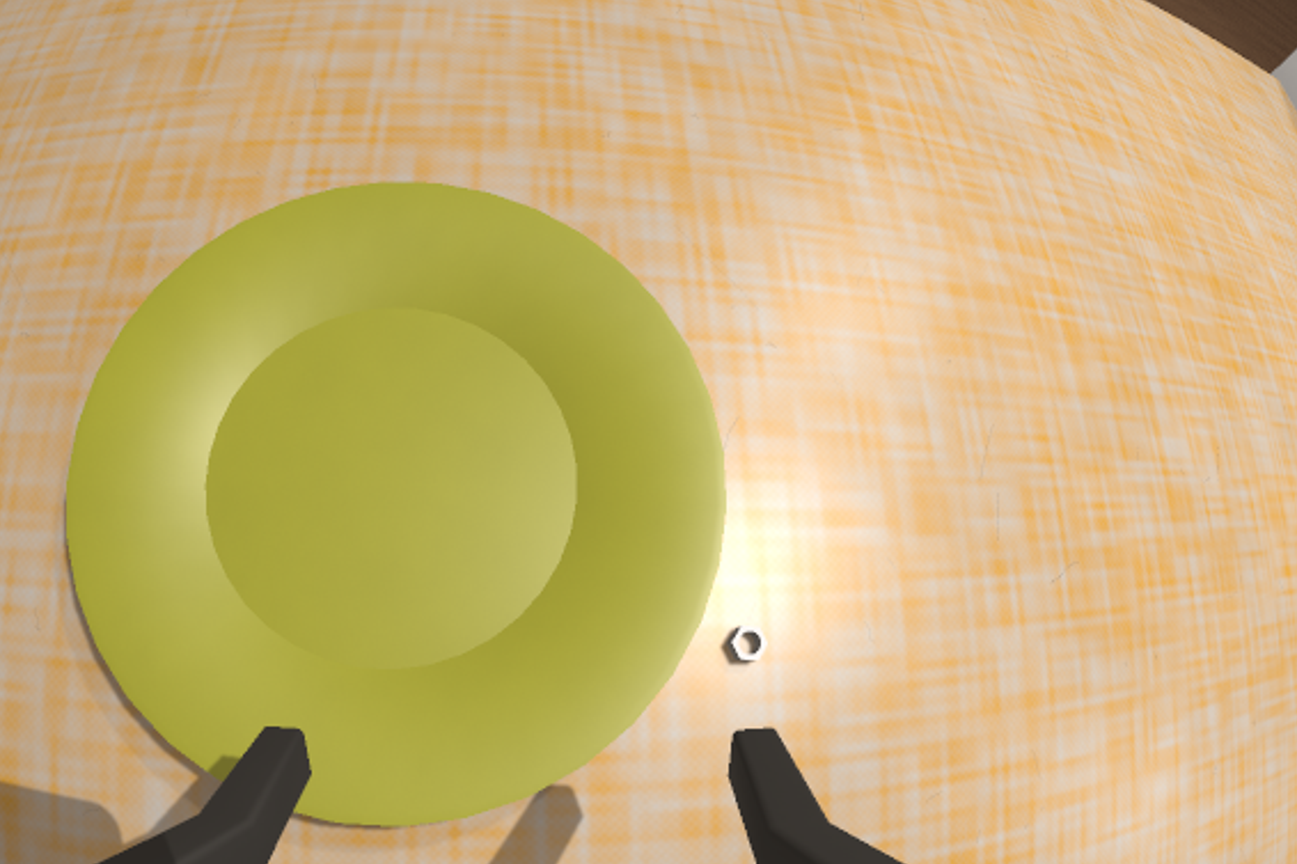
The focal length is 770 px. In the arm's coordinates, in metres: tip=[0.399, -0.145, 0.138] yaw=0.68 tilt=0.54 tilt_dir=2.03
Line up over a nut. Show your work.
Nut: pixel (757, 642)
Spot straight below the gripper: (502, 746)
Error right in the image ≈ 0.074 m
Error up in the image ≈ 0.026 m
Image right, in the arm's axes = (cos(yaw), sin(yaw)) = (cos(0.68), sin(0.68)) = (0.778, 0.629)
Image up, in the arm's axes = (-sin(yaw), cos(yaw)) = (-0.629, 0.778)
Move = error right × image right + error up × image up = 0.074 × (0.778, 0.629) + 0.026 × (-0.629, 0.778) = (0.041, 0.067) m
Goal = tip + move = (0.399, -0.145) + (0.041, 0.067) = (0.440, -0.078) m
Distance to move = √(0.041² + 0.067²) = 0.079 m
Lined up already (within 0.02 m)? 0.079 ≥ 0.02, so no
